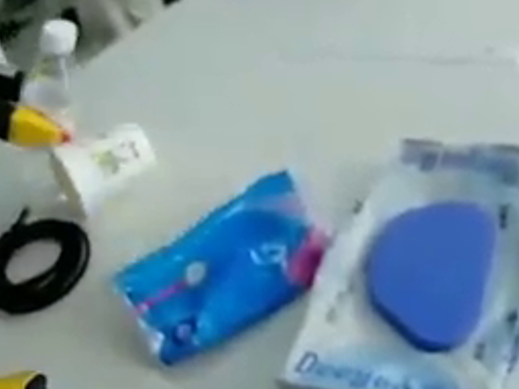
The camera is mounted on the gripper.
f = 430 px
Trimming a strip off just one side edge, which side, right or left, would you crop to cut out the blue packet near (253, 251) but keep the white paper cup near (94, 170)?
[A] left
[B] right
[B]
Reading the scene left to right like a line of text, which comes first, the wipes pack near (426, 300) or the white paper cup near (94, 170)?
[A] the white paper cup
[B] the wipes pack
[A]
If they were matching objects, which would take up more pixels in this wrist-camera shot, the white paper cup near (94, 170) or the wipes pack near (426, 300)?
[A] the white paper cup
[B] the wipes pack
[B]
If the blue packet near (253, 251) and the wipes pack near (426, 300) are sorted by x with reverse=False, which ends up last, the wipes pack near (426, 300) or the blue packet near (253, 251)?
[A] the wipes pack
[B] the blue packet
[A]
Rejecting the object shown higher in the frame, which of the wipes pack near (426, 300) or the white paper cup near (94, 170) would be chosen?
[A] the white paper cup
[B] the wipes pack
[B]
